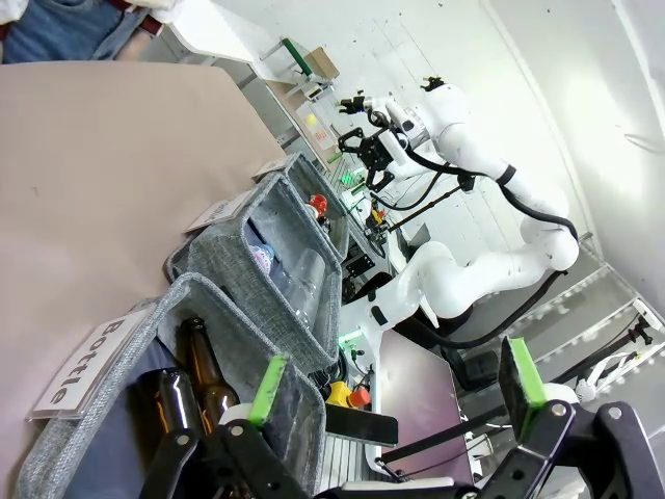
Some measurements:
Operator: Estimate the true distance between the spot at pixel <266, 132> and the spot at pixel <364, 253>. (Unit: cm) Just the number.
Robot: 108.3
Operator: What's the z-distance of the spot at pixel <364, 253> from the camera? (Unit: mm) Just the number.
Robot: 1984
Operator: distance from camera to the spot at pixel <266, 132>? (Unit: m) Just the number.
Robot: 1.017
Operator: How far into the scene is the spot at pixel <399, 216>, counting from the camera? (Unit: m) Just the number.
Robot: 2.492
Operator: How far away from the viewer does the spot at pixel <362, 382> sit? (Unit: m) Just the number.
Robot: 0.997
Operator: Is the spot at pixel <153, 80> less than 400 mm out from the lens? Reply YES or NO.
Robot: NO.
